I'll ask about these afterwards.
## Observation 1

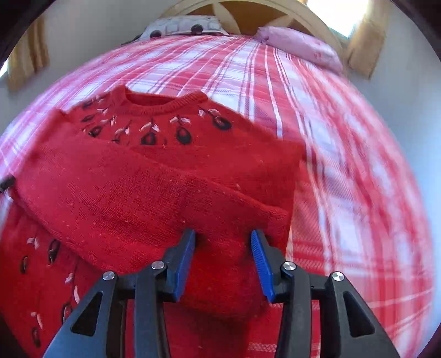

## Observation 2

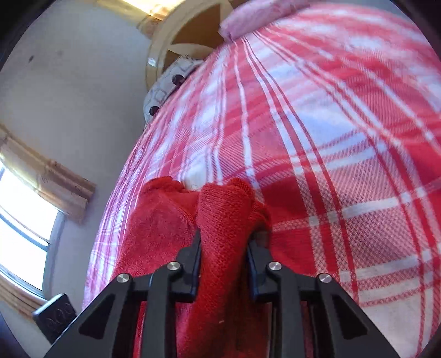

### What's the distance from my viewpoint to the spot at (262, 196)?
Approximately 13.1 centimetres

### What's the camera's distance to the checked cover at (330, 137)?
Approximately 10.8 centimetres

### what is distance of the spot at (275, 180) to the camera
Approximately 12.7 centimetres

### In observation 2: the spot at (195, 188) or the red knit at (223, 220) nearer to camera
The red knit at (223, 220)

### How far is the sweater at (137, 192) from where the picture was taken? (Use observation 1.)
Approximately 12.5 centimetres

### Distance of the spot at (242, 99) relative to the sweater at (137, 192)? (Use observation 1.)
Approximately 22.1 centimetres

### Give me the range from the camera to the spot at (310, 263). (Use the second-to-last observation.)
Approximately 12.3 centimetres

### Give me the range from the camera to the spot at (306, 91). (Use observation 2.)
Approximately 14.9 centimetres

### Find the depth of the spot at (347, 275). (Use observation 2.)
Approximately 6.5 centimetres

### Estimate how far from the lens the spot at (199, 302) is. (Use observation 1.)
Approximately 9.3 centimetres

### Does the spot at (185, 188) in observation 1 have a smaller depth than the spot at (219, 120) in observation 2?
Yes

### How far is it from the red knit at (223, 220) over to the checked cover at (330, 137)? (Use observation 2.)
Approximately 10.3 centimetres

